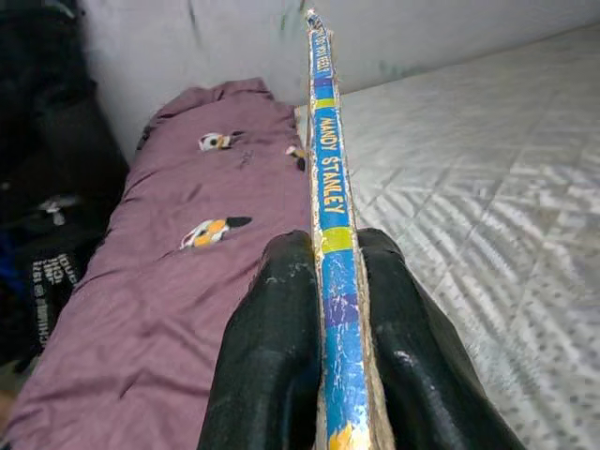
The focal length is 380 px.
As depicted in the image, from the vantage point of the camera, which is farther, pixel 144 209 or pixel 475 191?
pixel 144 209

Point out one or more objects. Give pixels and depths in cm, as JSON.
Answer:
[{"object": "thin book", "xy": [330, 187], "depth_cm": 9.6}]

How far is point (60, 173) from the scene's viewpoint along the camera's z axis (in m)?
0.981

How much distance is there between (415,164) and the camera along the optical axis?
0.759m

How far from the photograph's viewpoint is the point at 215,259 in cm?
59.9

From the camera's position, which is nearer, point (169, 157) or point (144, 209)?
point (144, 209)

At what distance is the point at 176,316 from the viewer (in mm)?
506

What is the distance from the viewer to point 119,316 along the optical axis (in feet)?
1.771

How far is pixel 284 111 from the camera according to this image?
1123 mm

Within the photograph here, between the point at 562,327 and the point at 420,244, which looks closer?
the point at 562,327

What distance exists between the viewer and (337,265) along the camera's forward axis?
75 millimetres

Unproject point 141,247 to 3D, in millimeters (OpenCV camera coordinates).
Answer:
(-299, 40, 707)

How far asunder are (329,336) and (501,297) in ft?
1.443

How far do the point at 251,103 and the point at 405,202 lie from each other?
687 millimetres

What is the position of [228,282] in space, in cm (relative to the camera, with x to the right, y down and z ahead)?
(-10.5, 8.2, 54.4)

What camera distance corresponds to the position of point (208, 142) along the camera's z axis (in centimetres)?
105.5

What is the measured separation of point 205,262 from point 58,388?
24.3 cm

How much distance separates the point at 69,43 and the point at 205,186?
1.754 feet
